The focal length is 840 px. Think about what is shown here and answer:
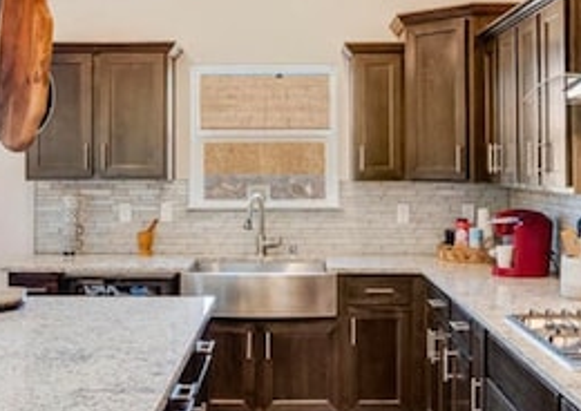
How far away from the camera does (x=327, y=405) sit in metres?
4.52

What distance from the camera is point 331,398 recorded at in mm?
4524

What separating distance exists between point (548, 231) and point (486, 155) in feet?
1.73

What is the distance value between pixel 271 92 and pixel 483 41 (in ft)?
4.47

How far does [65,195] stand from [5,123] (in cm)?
313

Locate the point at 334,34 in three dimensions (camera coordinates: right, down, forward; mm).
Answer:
(265, -1052, 5113)

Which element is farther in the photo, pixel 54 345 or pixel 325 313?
pixel 325 313

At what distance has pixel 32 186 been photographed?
513cm

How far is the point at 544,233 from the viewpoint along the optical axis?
13.8ft

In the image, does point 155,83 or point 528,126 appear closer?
point 528,126

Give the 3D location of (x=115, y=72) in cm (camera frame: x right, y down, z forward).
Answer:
(-101, -77, 478)

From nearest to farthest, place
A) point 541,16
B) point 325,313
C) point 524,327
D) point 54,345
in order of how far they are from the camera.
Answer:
point 54,345 → point 524,327 → point 541,16 → point 325,313

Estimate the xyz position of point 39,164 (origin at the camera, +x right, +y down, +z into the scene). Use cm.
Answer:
(-145, -24, 478)

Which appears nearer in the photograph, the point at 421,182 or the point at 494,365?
the point at 494,365

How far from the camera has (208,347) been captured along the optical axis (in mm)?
2984

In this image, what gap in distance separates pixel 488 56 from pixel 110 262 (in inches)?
92.2

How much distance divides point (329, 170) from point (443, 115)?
877 millimetres

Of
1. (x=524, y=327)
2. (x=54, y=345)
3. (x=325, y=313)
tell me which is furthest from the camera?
(x=325, y=313)

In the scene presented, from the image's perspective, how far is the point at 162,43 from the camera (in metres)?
4.79

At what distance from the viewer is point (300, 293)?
4462mm

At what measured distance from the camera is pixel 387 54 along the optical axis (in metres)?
4.87

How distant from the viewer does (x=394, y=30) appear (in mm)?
4910

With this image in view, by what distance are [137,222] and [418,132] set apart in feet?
5.89
